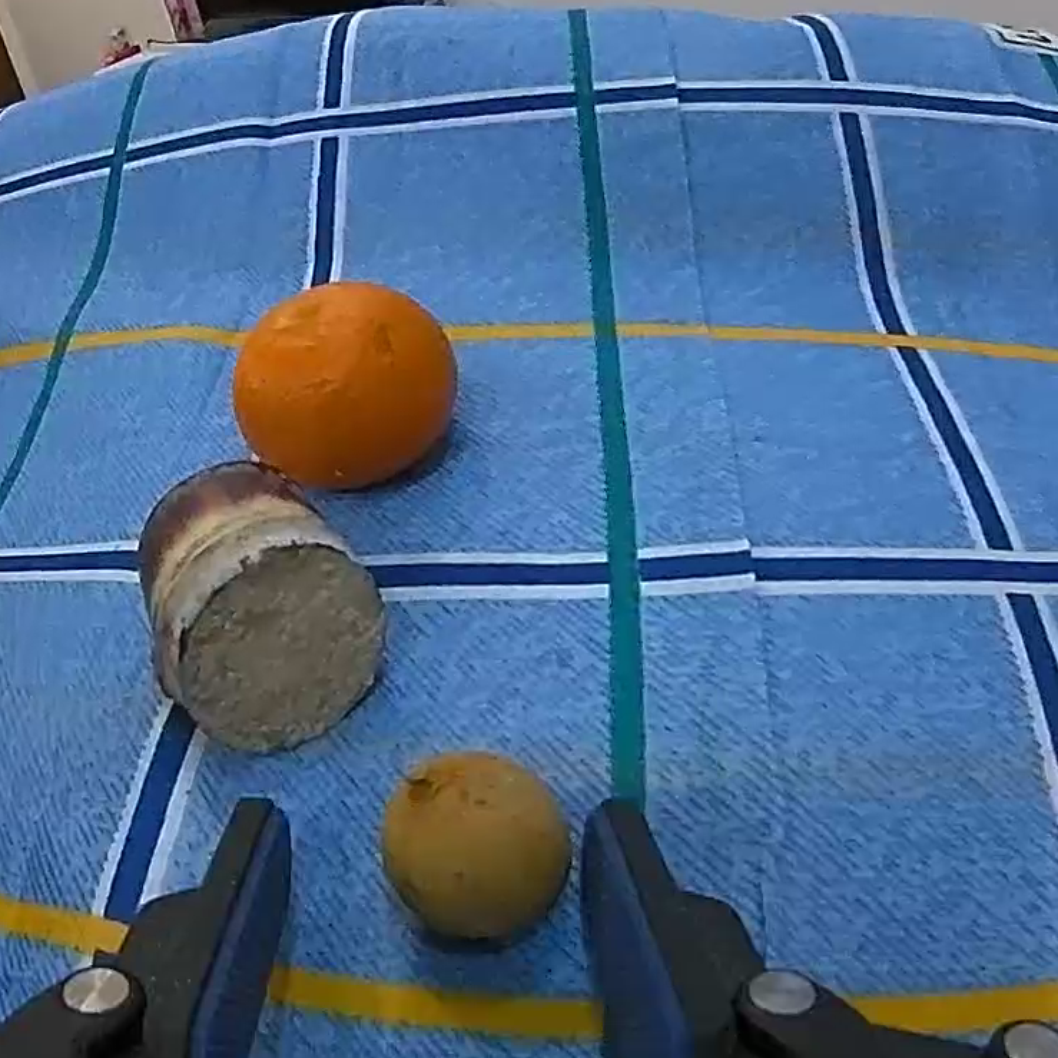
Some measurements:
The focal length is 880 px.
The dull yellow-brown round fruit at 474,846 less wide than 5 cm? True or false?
true
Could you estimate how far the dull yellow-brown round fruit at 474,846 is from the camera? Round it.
11 cm
